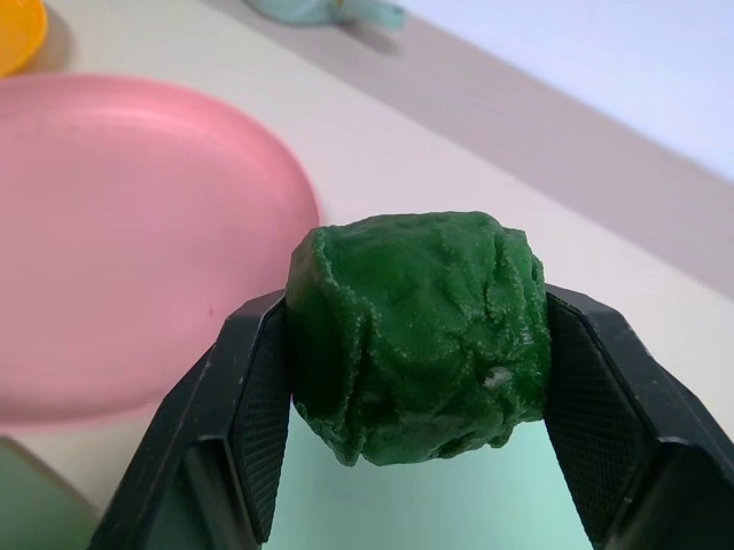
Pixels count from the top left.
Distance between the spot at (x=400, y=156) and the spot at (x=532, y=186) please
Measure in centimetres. About 10.6 cm, straight-line.
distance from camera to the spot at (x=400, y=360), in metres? Close to 0.071 m.
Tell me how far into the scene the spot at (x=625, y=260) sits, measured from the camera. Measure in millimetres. Close to 312 mm.
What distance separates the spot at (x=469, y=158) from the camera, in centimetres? Estimated at 34.3 cm.
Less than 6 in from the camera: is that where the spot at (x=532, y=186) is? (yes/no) No
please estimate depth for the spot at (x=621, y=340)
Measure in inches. Roughly 2.8 in from the viewpoint.
